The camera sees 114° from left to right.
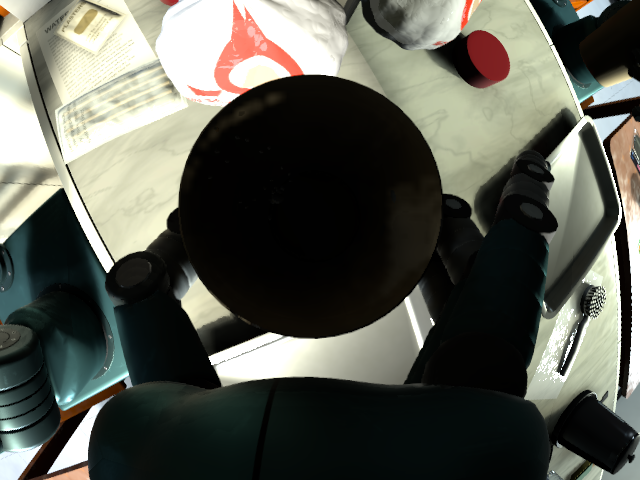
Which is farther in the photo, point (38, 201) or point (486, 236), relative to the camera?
point (38, 201)

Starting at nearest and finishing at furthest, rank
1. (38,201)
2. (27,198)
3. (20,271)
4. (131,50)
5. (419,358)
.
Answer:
(419,358) → (131,50) → (20,271) → (27,198) → (38,201)

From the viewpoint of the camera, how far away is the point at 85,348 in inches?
13.88

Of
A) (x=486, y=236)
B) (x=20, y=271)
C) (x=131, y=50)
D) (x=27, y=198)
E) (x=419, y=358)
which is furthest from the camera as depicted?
(x=27, y=198)

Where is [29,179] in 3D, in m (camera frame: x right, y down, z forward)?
(-0.937, -0.195, 0.727)

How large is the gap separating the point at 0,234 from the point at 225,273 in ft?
4.788

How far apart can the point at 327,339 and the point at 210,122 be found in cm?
37.7

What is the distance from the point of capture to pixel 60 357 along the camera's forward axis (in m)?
0.310

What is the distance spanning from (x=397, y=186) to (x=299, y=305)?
60mm

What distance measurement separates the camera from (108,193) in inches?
13.79

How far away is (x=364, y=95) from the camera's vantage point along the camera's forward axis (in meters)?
0.095

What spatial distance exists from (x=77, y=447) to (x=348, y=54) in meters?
2.139

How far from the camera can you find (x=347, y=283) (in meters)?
0.137

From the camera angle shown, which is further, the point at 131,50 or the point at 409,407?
the point at 131,50

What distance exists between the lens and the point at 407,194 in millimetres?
117

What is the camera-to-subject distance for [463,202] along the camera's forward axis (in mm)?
117

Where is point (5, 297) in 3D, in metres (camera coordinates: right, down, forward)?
(-0.561, 0.103, 0.372)

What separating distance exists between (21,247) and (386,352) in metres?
0.618

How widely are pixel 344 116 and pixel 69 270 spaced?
50.1 cm

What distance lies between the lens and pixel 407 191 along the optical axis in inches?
4.58

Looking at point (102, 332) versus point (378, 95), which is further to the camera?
point (102, 332)

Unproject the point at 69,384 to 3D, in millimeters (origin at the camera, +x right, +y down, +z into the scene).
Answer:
(-346, 200, 318)

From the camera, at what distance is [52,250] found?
1.272 feet
